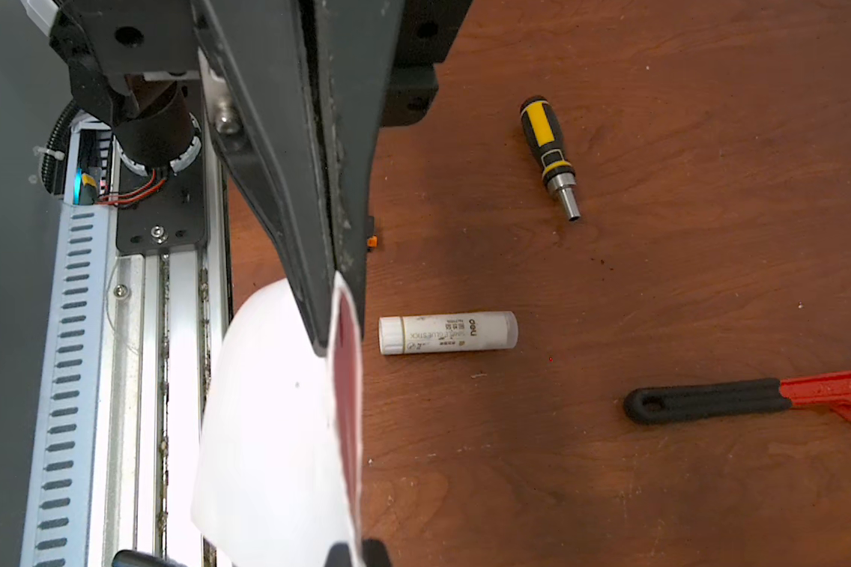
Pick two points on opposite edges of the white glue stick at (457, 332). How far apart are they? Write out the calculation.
Real span ≈ 10.0 cm
Opposite edges: (379, 336), (517, 329)
Span in pixels = √((517 - 379)² + (336 - 329)²) = 138 px
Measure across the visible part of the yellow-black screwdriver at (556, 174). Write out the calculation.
Real span ≈ 11.4 cm
Opposite edges: (531, 98), (572, 221)
Span in pixels = √((572 - 531)² + (221 - 98)²) = 130 px
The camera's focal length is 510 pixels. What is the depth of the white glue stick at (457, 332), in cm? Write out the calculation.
Depth = focal length · real span / span in pixels = 510 · 10.0 / 138 = 37.0 cm
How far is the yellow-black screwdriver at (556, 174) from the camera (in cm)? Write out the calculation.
Depth = focal length · real span / span in pixels = 510 · 11.4 / 130 = 44.7 cm
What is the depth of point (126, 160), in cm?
42.9
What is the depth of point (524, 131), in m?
0.471
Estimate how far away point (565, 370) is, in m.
0.371
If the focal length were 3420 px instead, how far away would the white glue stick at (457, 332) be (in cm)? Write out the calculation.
Depth = focal length · real span / span in pixels = 3420 · 10.0 / 138 = 247.8 cm
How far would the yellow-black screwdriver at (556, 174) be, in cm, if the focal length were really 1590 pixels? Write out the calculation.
Depth = focal length · real span / span in pixels = 1590 · 11.4 / 130 = 139.4 cm
